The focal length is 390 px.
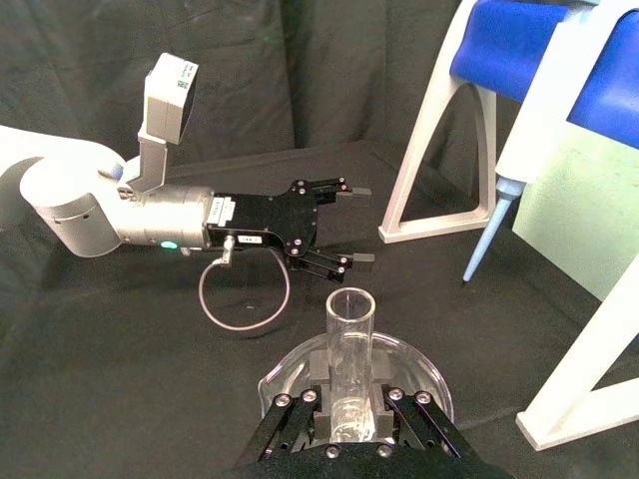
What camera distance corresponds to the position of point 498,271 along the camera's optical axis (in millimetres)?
467

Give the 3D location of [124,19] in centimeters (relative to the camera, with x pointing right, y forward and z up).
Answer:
(-30.3, 60.6, 34.4)

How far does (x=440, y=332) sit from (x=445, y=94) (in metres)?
0.253

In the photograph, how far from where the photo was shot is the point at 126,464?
29.2 centimetres

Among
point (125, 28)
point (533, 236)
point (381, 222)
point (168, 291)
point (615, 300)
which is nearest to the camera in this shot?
point (615, 300)

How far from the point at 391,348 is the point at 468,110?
0.700m

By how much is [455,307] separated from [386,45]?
20.29 inches

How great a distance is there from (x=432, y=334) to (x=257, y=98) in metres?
0.525

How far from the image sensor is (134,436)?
0.309 meters

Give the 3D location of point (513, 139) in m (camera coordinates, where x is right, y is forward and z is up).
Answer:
(0.140, 0.281, 0.073)

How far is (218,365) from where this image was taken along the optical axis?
362mm

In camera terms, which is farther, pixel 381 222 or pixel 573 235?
pixel 573 235

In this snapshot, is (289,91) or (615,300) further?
(289,91)

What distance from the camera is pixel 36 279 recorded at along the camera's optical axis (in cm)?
47.4

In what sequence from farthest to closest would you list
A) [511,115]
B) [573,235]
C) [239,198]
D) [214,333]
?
[573,235] → [511,115] → [214,333] → [239,198]

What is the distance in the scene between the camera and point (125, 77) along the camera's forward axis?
2.144 feet

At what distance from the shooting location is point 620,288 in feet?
0.764

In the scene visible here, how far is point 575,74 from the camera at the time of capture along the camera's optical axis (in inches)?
9.84

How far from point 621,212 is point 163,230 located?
747 millimetres

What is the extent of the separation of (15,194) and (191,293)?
0.621 ft

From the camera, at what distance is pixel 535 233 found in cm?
88.8

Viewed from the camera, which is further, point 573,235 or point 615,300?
point 573,235

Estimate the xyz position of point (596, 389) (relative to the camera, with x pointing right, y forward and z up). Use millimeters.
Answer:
(236, 331, -127)
